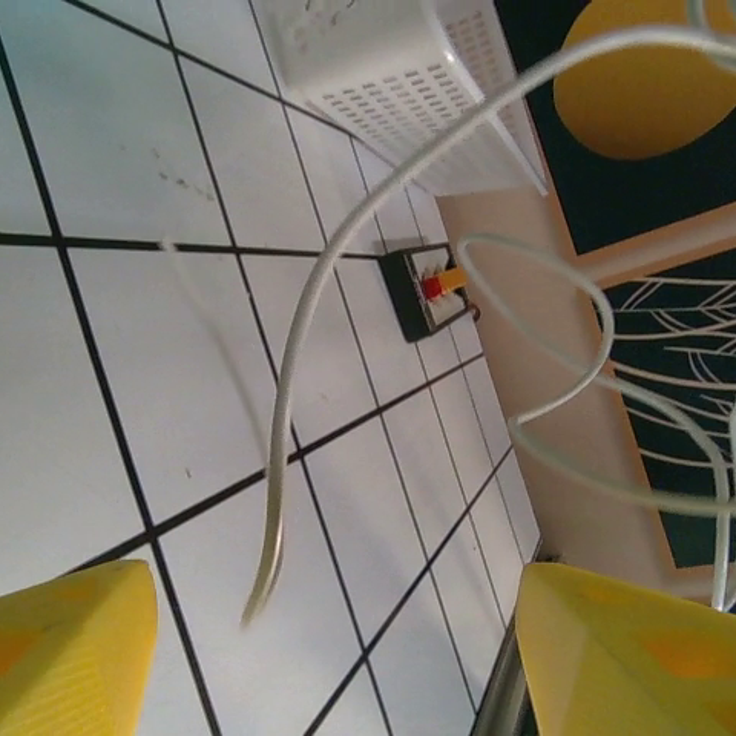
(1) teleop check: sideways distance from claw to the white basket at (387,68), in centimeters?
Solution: My estimate is 3.2 cm to the right.
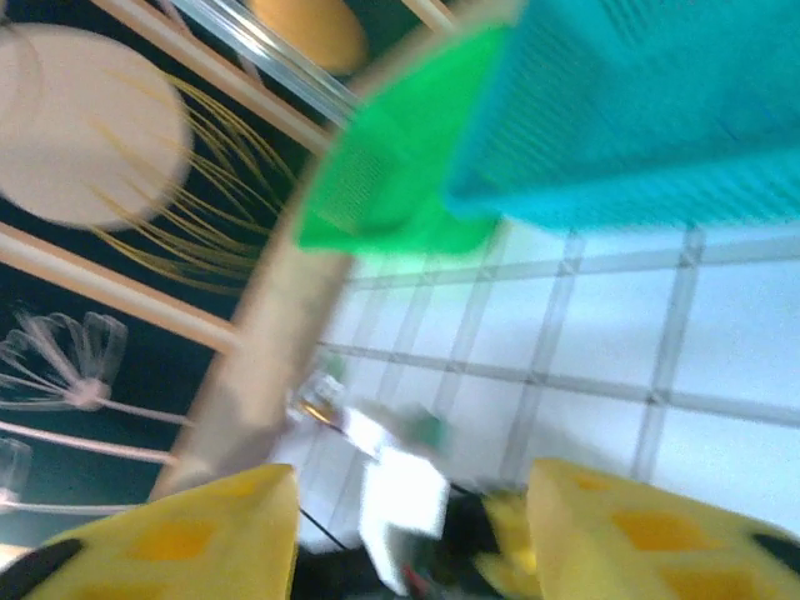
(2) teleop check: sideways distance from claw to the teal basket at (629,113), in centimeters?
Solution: My estimate is 20.0 cm to the right.
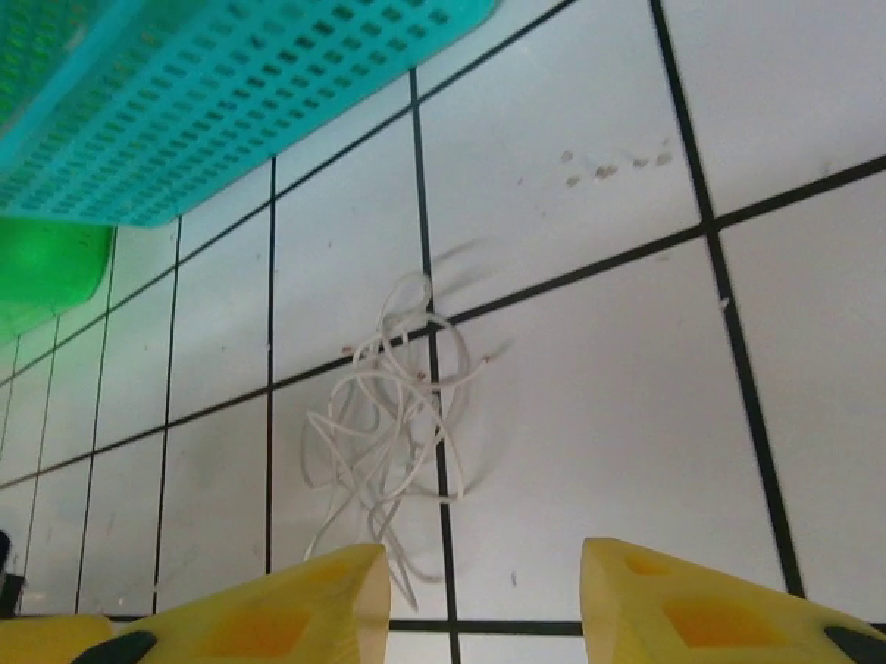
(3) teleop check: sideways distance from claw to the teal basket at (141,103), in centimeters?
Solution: My estimate is 13.5 cm to the left.
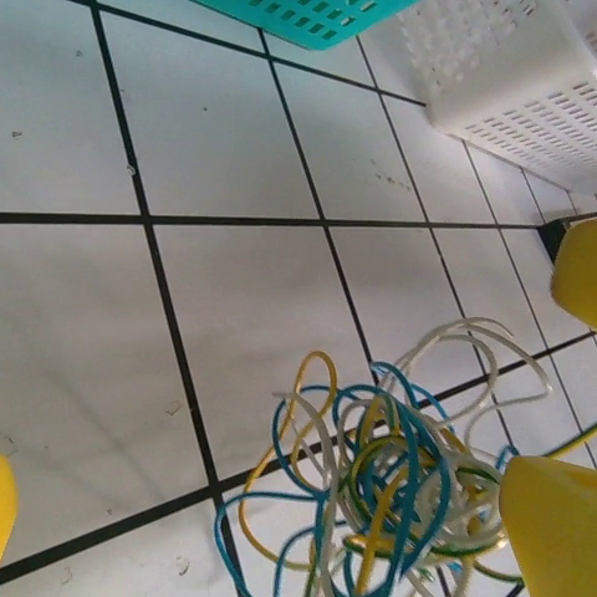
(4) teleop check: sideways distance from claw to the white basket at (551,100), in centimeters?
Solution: My estimate is 19.0 cm to the right.
